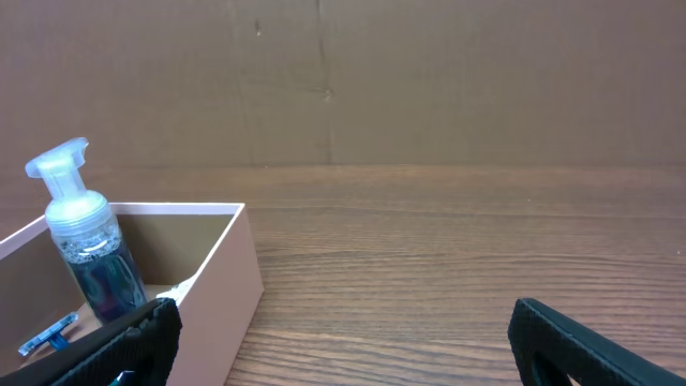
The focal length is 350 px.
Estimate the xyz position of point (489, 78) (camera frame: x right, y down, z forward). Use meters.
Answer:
(0.230, -0.174, 0.533)

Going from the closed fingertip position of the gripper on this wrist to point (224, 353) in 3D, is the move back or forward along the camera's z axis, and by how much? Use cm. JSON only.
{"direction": "forward", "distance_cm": 17.3}

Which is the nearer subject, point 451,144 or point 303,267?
point 303,267

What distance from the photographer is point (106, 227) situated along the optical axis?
0.927ft

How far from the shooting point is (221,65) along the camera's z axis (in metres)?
0.574

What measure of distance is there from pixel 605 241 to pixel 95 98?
819 mm

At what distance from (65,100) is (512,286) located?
0.786m

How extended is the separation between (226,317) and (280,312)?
0.233ft

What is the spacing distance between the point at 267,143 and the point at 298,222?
8.55 inches

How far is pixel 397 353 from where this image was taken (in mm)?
286

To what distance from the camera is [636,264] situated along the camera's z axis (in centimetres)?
35.9

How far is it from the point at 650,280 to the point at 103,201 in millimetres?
511

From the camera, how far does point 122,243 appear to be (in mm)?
295

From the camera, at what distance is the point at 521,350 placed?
0.293 ft

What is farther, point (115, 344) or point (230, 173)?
point (230, 173)

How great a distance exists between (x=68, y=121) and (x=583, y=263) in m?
0.859

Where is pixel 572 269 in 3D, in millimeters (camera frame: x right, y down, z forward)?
(242, 81, 359)

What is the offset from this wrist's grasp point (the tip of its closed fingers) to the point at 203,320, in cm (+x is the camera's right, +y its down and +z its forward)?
(-9.2, 5.2, 14.0)

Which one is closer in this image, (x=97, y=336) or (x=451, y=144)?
(x=97, y=336)

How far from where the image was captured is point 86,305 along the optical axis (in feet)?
1.163

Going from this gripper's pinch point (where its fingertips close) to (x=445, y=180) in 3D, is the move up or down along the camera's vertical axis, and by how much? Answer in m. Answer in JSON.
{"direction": "up", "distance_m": 0.052}

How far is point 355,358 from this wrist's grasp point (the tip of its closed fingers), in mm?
215

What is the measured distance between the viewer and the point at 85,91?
62.5 cm

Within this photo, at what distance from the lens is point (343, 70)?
554 millimetres

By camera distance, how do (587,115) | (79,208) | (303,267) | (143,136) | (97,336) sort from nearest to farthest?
(97,336) < (79,208) < (303,267) < (587,115) < (143,136)

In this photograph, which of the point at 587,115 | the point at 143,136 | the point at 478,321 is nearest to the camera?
the point at 478,321

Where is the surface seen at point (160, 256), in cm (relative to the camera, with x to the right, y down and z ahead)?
(-18.3, 6.6, 35.2)
